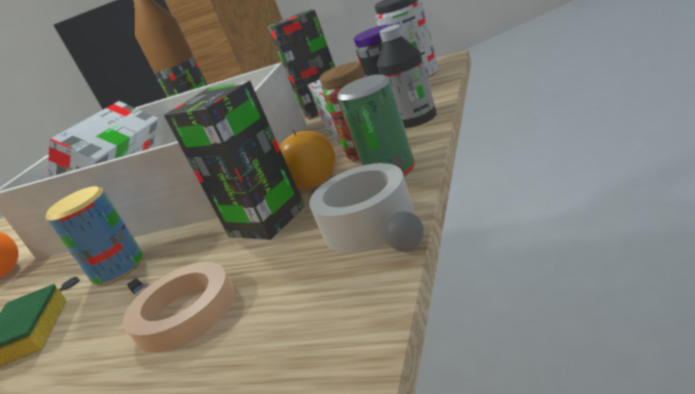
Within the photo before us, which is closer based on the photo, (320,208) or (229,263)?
(320,208)

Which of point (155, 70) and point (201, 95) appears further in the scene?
point (155, 70)

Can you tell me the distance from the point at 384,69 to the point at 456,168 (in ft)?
5.176

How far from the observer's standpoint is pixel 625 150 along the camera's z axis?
1.982 meters

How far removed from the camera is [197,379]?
47.3cm

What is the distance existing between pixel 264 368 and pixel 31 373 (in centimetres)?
29.4

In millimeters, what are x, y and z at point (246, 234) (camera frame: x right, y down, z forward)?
(-125, 47, 675)

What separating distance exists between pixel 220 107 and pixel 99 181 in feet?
0.935

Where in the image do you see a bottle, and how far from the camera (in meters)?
[165, 46], 1.089 meters

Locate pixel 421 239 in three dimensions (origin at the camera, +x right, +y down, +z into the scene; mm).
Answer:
(72, 41, 523)

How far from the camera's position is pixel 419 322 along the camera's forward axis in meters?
0.456

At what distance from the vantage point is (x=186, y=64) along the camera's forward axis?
111.8 centimetres

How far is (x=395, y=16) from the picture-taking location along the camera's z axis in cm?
93.9

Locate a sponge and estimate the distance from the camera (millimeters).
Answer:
(20, 327), 614 millimeters

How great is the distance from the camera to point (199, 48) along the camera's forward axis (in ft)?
7.098

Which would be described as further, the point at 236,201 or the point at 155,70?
the point at 155,70

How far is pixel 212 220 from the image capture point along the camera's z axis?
76.6 centimetres

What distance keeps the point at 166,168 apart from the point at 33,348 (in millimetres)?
268

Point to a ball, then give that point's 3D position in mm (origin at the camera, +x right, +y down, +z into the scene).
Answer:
(403, 231), at (53, 33, 512)

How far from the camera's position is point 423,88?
0.795m
